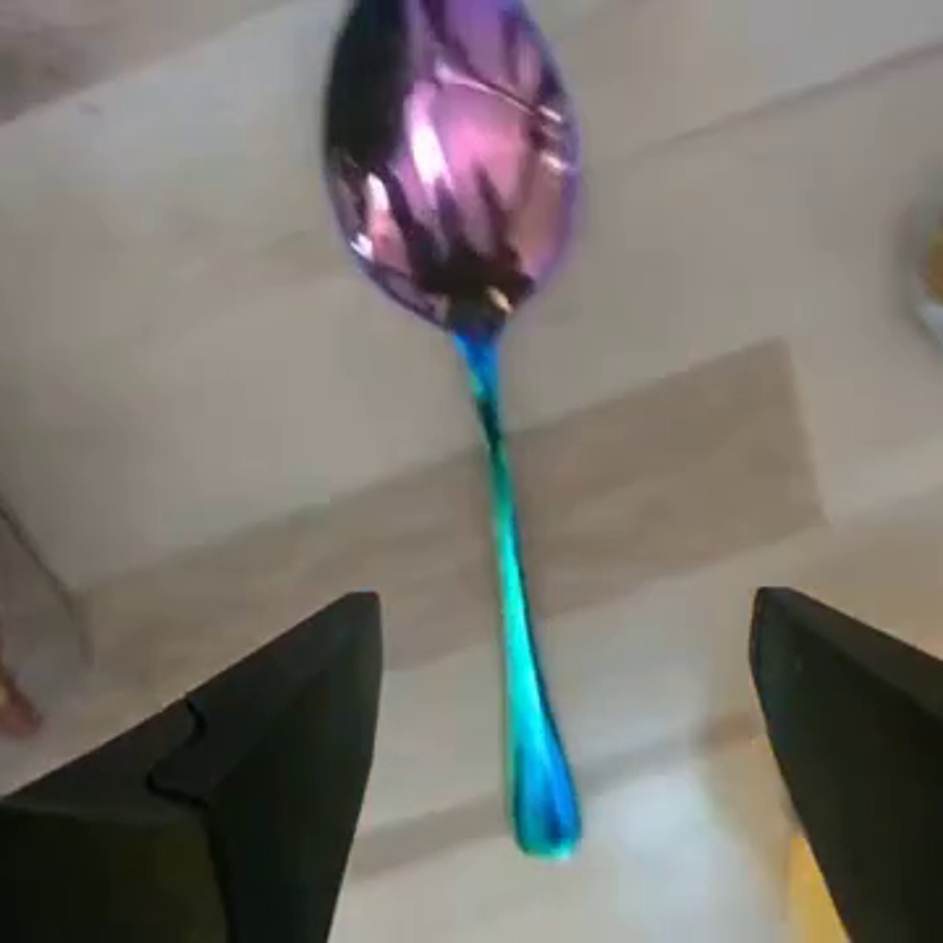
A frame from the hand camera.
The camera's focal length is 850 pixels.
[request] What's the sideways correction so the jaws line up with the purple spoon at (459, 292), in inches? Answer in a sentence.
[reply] Centering the tool tip on the purple spoon at (459, 292) calls for a sideways translation of 0.7 inches left.
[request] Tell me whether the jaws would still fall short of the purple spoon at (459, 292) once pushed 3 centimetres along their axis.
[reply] Yes
